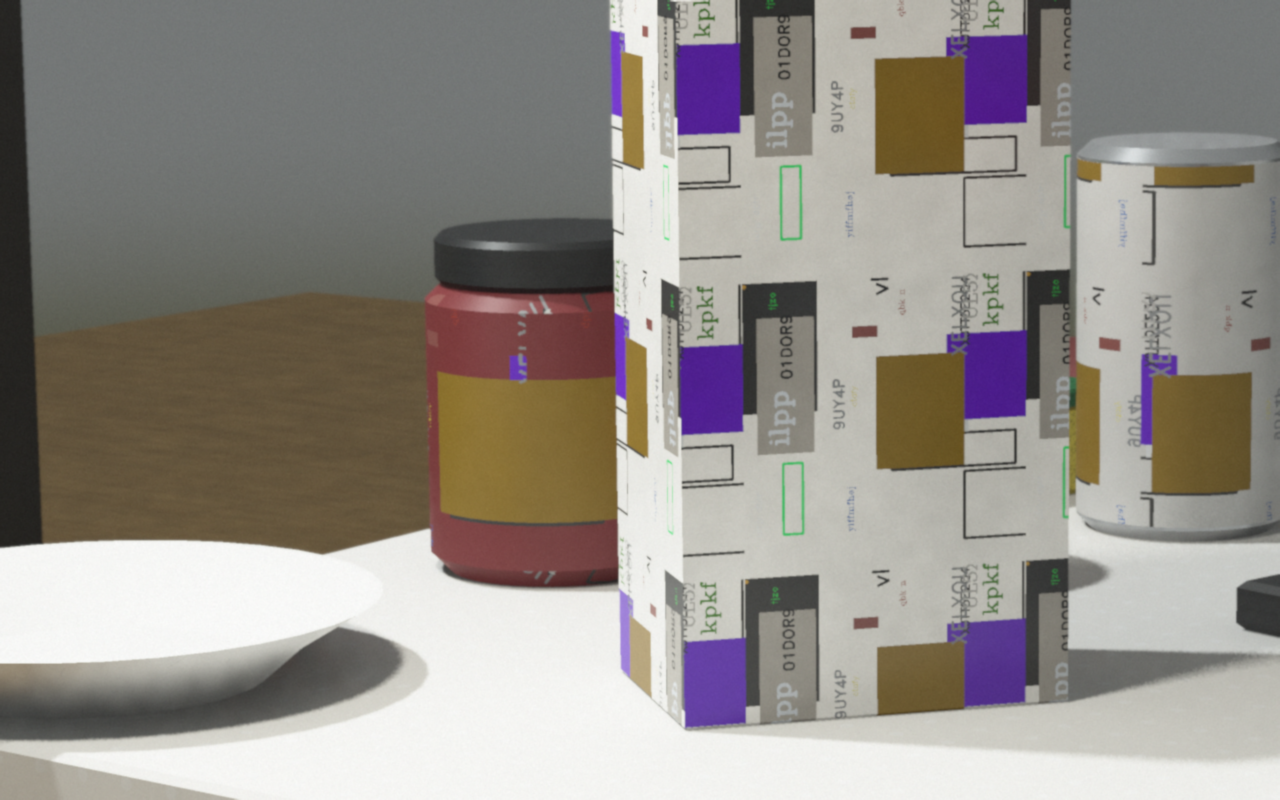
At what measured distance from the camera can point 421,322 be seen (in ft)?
22.48

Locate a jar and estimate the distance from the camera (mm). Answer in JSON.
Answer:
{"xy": [524, 402], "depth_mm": 1087}

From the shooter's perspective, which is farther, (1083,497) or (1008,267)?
(1083,497)

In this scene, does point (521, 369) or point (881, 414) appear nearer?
point (881, 414)

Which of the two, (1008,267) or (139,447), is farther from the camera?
(139,447)

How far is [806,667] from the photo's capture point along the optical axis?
36.71 inches

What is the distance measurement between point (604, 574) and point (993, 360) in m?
0.20

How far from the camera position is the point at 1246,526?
3.788 feet

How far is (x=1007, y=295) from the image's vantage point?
36.63 inches

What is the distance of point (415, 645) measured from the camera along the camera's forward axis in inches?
40.42

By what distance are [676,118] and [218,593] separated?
0.737 ft

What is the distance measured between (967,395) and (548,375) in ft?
0.61

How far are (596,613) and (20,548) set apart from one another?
16.5 cm

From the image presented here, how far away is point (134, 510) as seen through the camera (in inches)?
198.49

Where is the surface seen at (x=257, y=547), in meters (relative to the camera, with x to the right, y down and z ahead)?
(-0.108, 0.042, 1.055)

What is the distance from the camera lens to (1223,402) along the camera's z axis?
45.09 inches

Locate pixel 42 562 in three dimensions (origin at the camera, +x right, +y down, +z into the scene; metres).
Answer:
(-0.169, 0.046, 1.056)

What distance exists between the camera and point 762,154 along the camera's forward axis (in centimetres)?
91.0
